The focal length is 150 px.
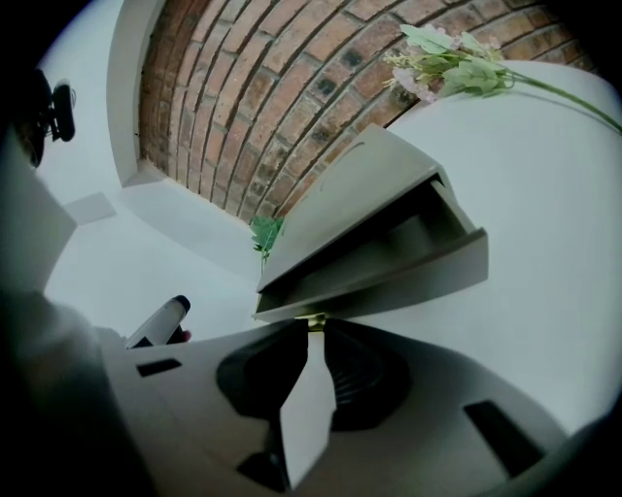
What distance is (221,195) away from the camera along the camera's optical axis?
1.487 feet

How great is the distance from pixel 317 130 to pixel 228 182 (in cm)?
32.1

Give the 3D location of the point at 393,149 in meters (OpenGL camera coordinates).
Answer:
(0.055, 0.071, -0.087)

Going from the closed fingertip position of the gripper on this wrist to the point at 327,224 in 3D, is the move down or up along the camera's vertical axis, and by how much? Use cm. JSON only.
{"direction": "up", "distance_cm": 7.1}

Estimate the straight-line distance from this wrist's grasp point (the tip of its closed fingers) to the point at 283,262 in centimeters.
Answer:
7.3

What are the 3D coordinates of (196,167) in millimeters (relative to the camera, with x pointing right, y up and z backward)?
(-399, 267, -370)

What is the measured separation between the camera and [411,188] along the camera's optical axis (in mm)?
61

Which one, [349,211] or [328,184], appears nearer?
[349,211]

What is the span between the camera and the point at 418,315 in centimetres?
7.2

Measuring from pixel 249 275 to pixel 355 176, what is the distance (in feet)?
1.617

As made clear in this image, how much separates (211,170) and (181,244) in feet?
0.863

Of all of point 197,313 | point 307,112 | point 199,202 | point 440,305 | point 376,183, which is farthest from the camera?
point 199,202

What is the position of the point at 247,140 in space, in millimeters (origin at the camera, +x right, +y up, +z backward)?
(-177, 274, -303)

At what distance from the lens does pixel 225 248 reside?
47.6 centimetres

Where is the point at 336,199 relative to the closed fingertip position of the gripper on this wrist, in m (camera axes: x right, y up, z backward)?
(0.025, 0.096, -0.019)

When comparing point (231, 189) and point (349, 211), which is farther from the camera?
point (231, 189)

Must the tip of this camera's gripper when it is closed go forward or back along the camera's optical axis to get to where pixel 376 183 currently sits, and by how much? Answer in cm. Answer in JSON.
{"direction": "back", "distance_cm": 2.2}

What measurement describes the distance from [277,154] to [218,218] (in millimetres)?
345

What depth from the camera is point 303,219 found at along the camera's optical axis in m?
0.182

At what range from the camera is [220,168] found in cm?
37.1

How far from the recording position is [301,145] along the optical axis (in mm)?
303

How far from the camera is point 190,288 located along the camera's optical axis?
0.397 m

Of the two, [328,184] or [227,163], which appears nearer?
[328,184]

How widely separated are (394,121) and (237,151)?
1.276 ft

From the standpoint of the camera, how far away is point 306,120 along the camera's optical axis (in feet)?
0.851

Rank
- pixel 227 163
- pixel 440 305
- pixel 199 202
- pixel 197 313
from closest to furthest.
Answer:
pixel 440 305 < pixel 227 163 < pixel 197 313 < pixel 199 202

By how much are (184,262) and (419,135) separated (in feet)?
2.212
